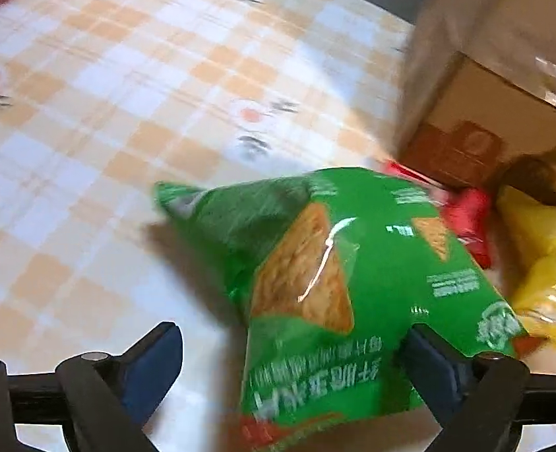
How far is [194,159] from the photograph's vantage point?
26.4 cm

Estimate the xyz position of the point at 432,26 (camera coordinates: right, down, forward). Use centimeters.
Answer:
(11.5, -14.9, 33.4)

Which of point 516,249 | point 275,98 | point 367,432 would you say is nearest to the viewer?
point 367,432

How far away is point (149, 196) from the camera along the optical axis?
9.41 inches

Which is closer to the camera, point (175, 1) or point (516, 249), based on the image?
point (516, 249)

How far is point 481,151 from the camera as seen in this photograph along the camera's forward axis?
28.7 centimetres

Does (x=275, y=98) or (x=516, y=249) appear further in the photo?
(x=275, y=98)

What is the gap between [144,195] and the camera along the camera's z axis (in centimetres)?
23.9

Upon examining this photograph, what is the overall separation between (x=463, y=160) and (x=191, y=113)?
0.563 ft

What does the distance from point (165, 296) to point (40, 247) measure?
0.202 ft

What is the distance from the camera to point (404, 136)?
30.6 cm

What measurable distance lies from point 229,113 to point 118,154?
7.8cm

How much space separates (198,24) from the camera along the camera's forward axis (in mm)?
349

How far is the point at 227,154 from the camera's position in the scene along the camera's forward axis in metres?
0.275

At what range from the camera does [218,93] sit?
0.304 metres

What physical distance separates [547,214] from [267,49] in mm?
229

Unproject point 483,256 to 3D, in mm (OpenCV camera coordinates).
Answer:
(122, 19, 277)

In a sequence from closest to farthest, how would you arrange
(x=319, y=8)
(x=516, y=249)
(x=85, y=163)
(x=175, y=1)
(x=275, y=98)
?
(x=85, y=163) → (x=516, y=249) → (x=275, y=98) → (x=175, y=1) → (x=319, y=8)

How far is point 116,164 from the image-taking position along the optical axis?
0.245 meters

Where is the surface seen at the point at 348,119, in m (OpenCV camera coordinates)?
(0.048, -0.073, 0.330)

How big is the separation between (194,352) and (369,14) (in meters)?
0.394

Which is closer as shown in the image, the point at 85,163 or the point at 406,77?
the point at 85,163
